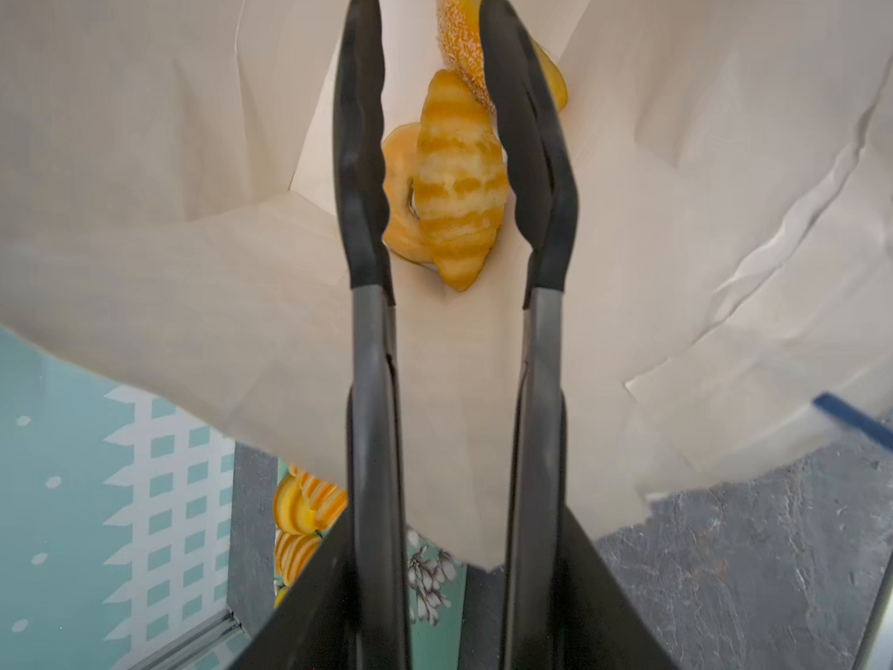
How distant is the striped croissant located at (456, 183) from the gripper fingertips in inches? Round it.
8 inches.
